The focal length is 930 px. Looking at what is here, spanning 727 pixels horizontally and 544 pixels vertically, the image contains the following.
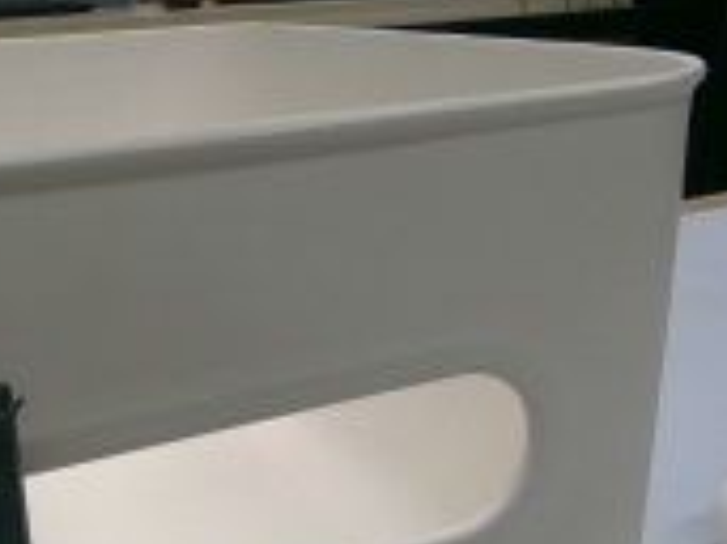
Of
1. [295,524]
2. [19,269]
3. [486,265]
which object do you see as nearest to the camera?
[19,269]

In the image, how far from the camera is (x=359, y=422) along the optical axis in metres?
0.311

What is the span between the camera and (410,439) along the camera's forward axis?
28.2 centimetres

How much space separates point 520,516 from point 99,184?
85 mm

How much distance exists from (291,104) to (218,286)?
0.694 feet

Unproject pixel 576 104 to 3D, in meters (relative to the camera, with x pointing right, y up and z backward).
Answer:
(0.029, 0.023, -0.128)

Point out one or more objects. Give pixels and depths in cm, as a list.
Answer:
- white bin [308,235]: 11.4 cm

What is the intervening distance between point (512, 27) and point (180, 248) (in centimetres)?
157.3

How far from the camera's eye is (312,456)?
1.049 feet

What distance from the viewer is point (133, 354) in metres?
0.108

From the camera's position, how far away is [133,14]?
4.904ft

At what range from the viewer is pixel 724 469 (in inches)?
12.36

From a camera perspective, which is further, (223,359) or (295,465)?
(295,465)

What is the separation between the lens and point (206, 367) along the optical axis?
0.369ft

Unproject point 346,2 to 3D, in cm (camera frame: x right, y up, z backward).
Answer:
(-3.0, 46.0, -163.8)

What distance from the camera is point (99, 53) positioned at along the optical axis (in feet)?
1.110

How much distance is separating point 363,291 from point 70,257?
3.7cm

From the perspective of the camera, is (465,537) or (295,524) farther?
(295,524)
